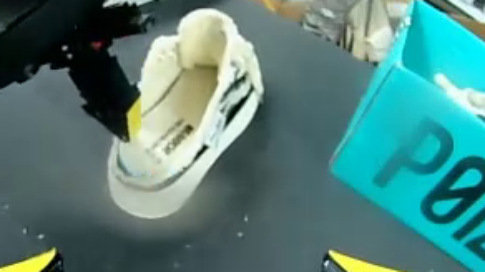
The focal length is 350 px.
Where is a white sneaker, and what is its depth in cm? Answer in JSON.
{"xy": [181, 113], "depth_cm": 33.5}
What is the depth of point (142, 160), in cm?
29.7
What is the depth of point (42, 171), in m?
0.322
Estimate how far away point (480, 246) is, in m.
0.280
